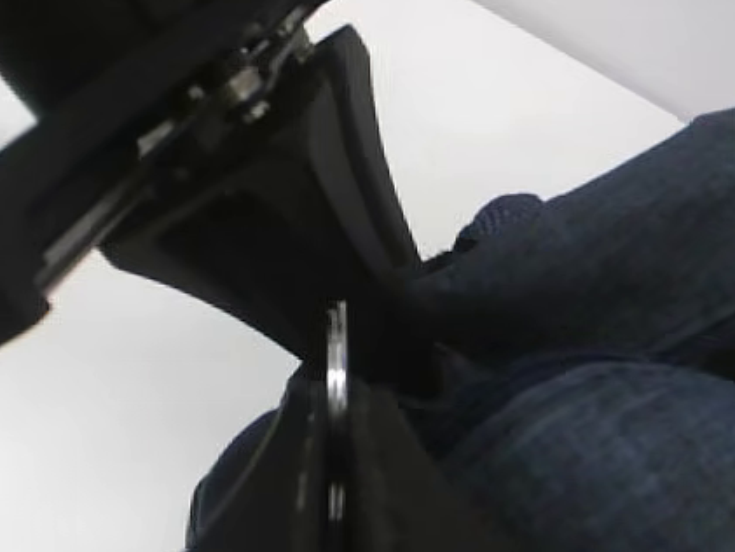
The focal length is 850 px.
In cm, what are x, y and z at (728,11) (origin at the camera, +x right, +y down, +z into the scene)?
(25.5, -18.7, 61.3)

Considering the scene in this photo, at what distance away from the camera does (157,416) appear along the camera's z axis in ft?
1.20

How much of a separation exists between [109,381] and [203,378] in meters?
0.04

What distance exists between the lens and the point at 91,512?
0.33 meters

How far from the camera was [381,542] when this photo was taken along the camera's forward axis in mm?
80

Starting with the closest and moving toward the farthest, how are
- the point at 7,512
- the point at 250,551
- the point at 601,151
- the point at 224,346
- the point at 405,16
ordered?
the point at 250,551 → the point at 7,512 → the point at 224,346 → the point at 601,151 → the point at 405,16

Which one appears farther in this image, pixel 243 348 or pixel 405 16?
pixel 405 16

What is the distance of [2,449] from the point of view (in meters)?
0.34

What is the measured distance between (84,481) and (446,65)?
0.50 m

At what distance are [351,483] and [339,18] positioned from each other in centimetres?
73.7

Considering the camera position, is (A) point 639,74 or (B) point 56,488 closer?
(B) point 56,488

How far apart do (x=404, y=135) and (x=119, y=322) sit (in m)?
0.28

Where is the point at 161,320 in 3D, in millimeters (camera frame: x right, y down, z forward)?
(-100, 22, 414)

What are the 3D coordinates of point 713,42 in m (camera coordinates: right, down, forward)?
(0.250, -0.169, 0.628)

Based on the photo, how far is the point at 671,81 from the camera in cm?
66.7

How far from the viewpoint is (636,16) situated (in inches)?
26.71

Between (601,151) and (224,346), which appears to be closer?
(224,346)

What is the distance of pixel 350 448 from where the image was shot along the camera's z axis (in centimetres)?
10.0

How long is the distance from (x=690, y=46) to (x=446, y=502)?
0.63 meters

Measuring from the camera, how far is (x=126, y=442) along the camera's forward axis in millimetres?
352

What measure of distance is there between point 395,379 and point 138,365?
24.6 centimetres

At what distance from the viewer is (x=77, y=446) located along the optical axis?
1.147 feet

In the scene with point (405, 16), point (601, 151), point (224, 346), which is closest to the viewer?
point (224, 346)
